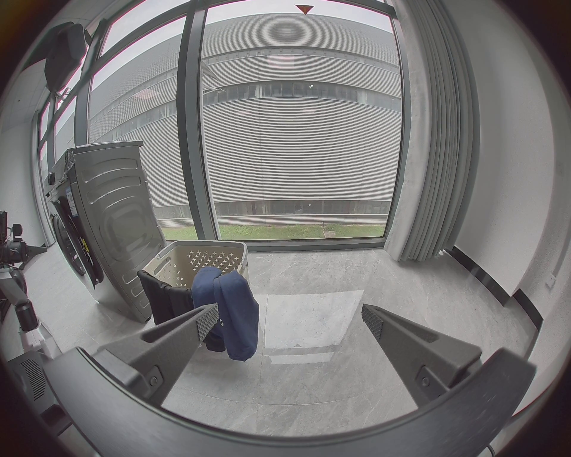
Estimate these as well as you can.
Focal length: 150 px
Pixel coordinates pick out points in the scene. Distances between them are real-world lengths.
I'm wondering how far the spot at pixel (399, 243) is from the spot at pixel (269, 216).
0.948 m
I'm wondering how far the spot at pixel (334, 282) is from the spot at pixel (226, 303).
0.671 m
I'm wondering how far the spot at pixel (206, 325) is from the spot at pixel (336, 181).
1.103 m
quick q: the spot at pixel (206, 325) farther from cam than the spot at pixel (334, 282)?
no
